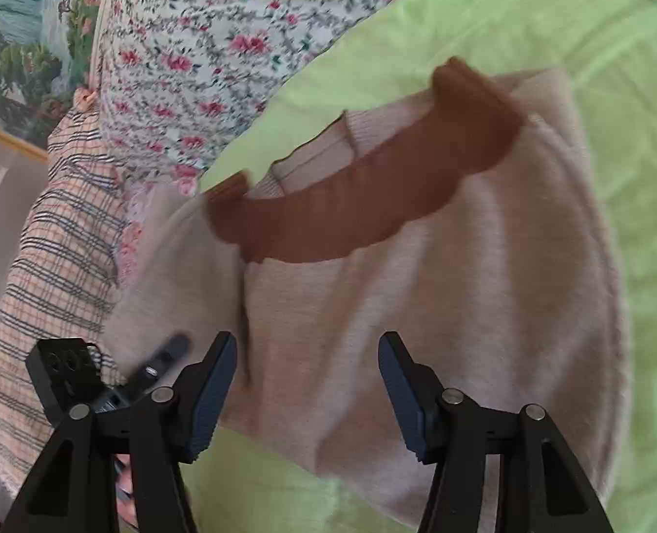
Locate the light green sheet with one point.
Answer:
(602, 61)

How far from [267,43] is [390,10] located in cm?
17.8

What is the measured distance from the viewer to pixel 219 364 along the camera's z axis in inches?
3.60

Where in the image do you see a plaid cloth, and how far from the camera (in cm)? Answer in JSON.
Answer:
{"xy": [56, 256], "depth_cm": 50.5}

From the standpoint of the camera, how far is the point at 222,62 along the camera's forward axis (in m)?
0.341

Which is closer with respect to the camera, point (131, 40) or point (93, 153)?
point (131, 40)

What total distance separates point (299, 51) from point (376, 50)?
0.136 metres

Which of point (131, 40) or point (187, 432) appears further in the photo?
point (131, 40)

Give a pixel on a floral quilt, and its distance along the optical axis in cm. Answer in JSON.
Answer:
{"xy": [212, 37], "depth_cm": 29.9}

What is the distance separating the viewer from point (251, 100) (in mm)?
410

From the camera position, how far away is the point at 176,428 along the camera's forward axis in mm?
63

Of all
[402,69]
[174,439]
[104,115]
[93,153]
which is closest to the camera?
[174,439]

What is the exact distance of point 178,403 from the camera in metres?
0.070

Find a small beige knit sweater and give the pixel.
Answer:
[432,304]

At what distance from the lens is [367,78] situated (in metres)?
0.253

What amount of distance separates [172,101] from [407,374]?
535 millimetres

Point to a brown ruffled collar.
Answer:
(358, 197)

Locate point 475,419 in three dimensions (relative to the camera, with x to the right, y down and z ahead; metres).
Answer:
(0.040, 0.041, 0.066)

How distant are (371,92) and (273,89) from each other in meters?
0.210

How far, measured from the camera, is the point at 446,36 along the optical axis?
0.178 m

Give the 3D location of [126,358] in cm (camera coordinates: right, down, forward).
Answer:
(-14.3, 6.7, 17.5)

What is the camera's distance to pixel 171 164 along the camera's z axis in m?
0.602
